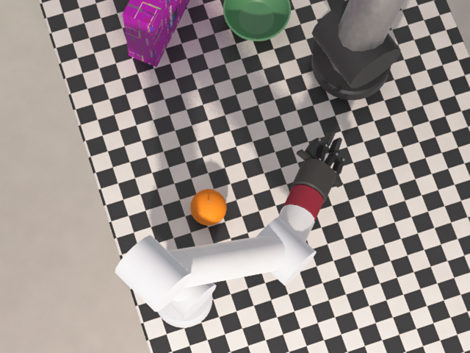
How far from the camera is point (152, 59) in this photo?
2.200 meters

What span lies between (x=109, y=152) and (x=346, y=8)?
0.470 m

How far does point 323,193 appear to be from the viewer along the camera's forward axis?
6.620ft

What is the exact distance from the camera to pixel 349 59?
2.098 m

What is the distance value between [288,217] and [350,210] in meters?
0.206

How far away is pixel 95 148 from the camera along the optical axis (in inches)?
85.76

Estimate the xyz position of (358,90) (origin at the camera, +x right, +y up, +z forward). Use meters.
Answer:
(0.211, 0.147, 2.182)

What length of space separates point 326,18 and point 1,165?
1148 mm

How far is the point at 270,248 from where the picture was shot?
1.917m

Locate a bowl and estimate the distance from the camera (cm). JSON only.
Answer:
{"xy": [257, 18], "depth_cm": 225.2}

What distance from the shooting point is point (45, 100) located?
3.044 m

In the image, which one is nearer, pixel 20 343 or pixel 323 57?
pixel 323 57

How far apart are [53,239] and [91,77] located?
80.7cm

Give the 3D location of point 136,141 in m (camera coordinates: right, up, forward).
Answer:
(-0.168, 0.059, 2.183)

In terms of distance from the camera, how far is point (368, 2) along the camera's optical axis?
196.1 cm

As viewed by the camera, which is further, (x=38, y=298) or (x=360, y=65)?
(x=38, y=298)

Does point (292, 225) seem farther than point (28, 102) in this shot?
No

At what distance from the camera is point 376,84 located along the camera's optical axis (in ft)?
7.170
